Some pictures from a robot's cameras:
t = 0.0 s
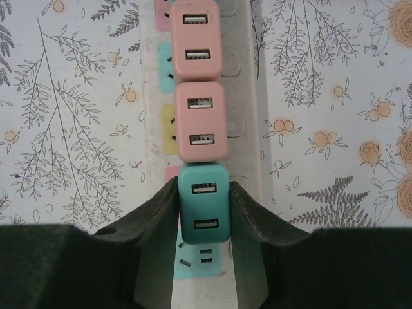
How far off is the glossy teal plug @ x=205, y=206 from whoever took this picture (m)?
About 0.127 m.

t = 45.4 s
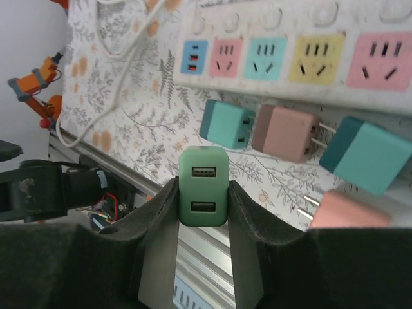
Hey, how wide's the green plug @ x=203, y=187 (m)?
Something like 0.025 m.

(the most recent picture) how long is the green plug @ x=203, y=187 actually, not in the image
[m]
0.041 m, roughly.

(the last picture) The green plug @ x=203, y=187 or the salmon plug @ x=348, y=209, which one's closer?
It looks like the green plug is nearer.

